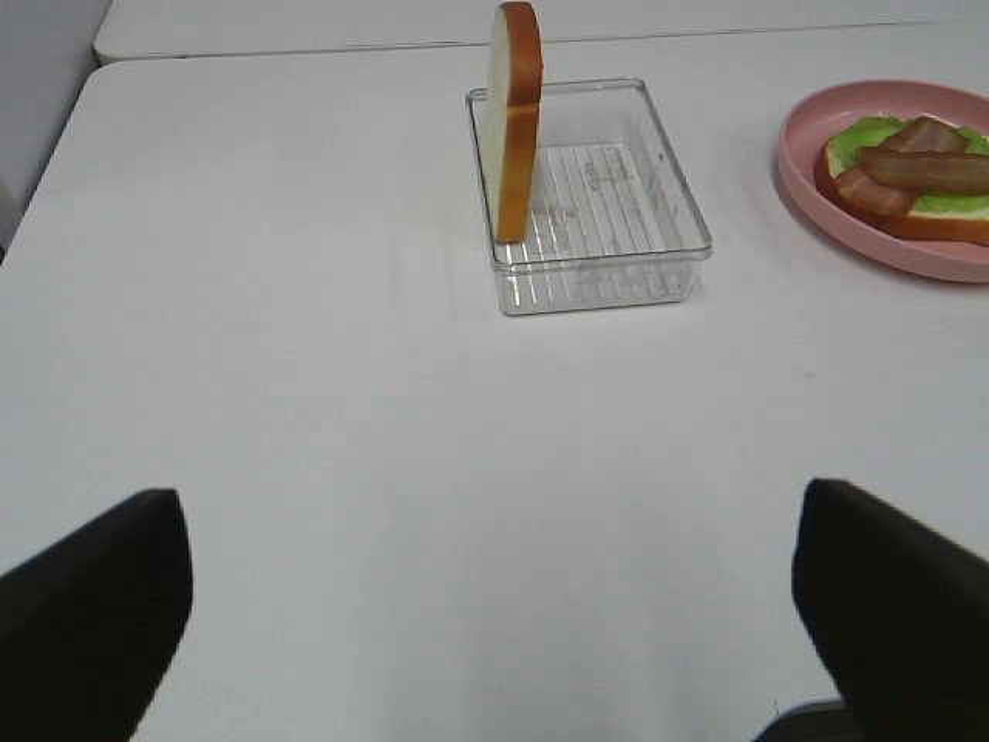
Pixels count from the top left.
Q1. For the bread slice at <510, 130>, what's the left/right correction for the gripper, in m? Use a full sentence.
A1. Lining my fingers up with the bread slice at <510, 130> takes a sideways move of 0.017 m right.

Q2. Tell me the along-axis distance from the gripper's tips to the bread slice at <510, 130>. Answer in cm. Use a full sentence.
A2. The along-axis distance from the fingertips to the bread slice at <510, 130> works out to 37.4 cm.

